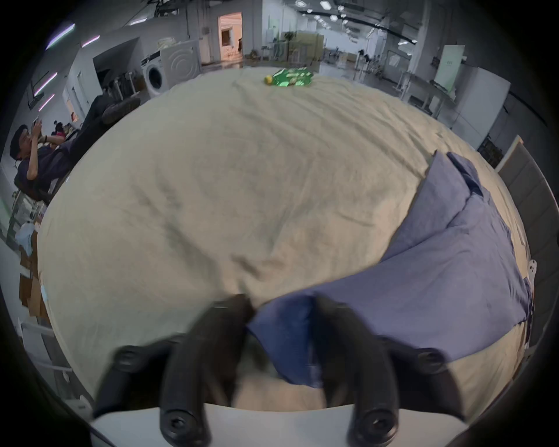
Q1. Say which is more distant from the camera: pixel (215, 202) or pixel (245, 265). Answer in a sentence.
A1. It would be pixel (215, 202).

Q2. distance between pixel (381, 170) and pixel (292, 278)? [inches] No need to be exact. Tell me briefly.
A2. Around 7 in, point to point.

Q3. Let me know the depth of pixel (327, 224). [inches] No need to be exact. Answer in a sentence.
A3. It's about 6 in away.

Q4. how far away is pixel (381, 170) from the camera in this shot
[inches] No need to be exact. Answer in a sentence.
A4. That's 7 in.

